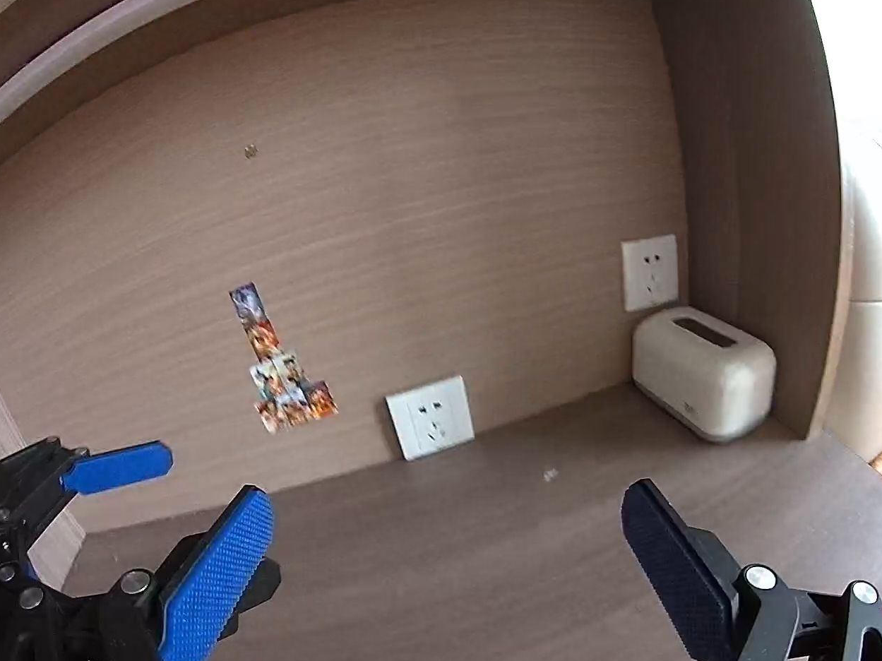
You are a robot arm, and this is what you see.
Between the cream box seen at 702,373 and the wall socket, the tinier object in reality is the wall socket.
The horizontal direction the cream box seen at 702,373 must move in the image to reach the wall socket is left.
